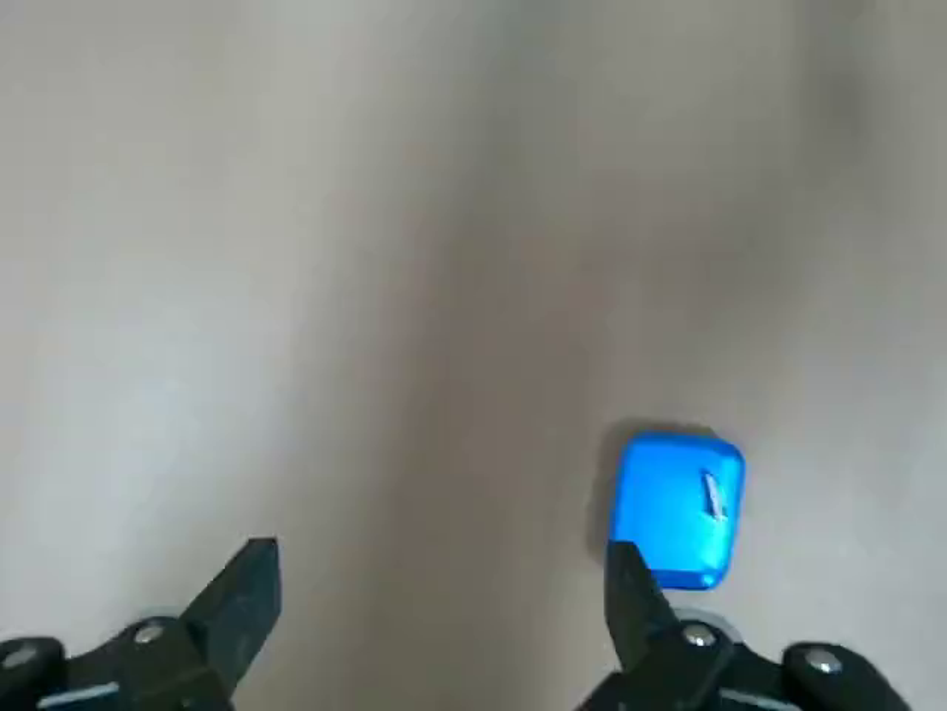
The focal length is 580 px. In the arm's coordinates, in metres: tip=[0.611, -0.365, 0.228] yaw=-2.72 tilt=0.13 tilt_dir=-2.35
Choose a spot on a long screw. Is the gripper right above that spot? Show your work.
Long screw: pixel (712, 493)
Where the gripper would land: (426, 413)
Gap right in the picture ≈ 0.182 m
Gap up in the picture ≈ -0.050 m
Picture right, in the arm's axes = (cos(yaw), sin(yaw)) = (cos(-2.72), sin(-2.72)) = (-0.912, -0.409)
Picture up, in the arm's axes = (-sin(yaw), cos(yaw)) = (0.409, -0.912)
Move = gap right × picture right + gap up × picture up = 0.182 × (-0.912, -0.409) + (-0.050) × (0.409, -0.912) = (-0.186, -0.029) m
New position = tip + move = (0.611, -0.365) + (-0.186, -0.029) = (0.425, -0.394) m
Distance to move = √((-0.186)² + (-0.029)²) = 0.188 m
Lined up (within 0.02 m)? 0.188 ≥ 0.02, so no
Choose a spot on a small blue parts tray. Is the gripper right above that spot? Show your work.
Small blue parts tray: pixel (676, 510)
Where the gripper would land: (426, 413)
Gap right in the picture ≈ 0.160 m
Gap up in the picture ≈ -0.061 m
Picture right, in the arm's axes = (cos(yaw), sin(yaw)) = (cos(-2.72), sin(-2.72)) = (-0.912, -0.409)
Picture up, in the arm's axes = (-sin(yaw), cos(yaw)) = (0.409, -0.912)
Move = gap right × picture right + gap up × picture up = 0.160 × (-0.912, -0.409) + (-0.061) × (0.409, -0.912) = (-0.171, -0.010) m
New position = tip + move = (0.611, -0.365) + (-0.171, -0.010) = (0.440, -0.375) m
Distance to move = √((-0.171)² + (-0.010)²) = 0.171 m
Lined up (within 0.02 m)? 0.171 ≥ 0.02, so no
